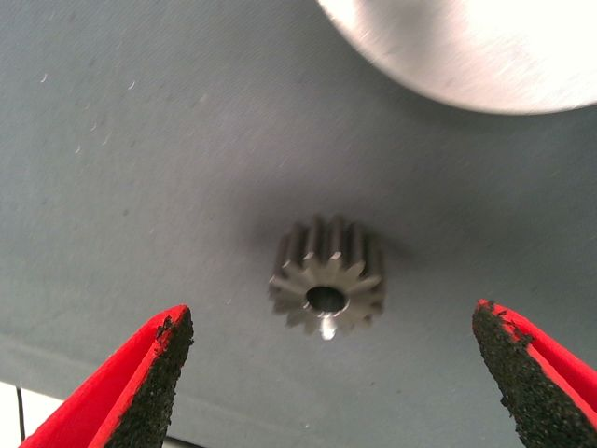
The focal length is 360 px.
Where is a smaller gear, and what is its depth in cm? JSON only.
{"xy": [326, 281], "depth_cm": 12.1}
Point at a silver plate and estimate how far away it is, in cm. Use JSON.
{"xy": [466, 48], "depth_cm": 9.2}
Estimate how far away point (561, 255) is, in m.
0.13
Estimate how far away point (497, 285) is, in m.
0.14
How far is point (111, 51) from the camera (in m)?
0.11
